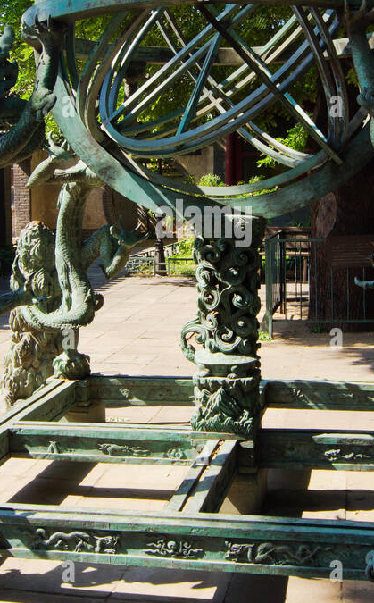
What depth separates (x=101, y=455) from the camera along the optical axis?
500cm

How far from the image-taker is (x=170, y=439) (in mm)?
4954

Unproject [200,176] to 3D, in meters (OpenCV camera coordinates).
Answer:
(0.28, -2.65, 19.17)

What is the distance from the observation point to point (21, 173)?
57.5 ft

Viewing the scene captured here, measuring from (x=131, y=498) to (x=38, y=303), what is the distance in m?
1.42

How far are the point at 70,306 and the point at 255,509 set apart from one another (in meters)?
1.71

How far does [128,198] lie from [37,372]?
201 cm

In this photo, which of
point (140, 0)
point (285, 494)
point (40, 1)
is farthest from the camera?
point (285, 494)

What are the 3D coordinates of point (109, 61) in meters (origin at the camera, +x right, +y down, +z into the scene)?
(-0.40, -1.24, 4.64)

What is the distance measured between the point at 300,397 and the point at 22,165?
12111 mm

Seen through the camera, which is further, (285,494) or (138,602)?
(285,494)

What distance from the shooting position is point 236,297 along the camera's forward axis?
4987mm

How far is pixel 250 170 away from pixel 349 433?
14086 millimetres

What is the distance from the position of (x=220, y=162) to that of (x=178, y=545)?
1555 cm

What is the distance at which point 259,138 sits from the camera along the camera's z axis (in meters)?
6.63

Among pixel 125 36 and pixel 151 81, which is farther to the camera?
pixel 151 81

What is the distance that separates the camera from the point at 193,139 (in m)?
4.65

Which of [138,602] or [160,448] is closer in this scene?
[138,602]

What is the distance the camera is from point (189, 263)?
16784mm

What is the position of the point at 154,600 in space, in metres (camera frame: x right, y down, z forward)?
(-0.14, 1.27, 3.92)

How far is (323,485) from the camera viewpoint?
5370mm

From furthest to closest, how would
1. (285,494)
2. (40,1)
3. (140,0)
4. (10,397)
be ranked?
(10,397), (285,494), (40,1), (140,0)

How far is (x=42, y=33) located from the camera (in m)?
4.20
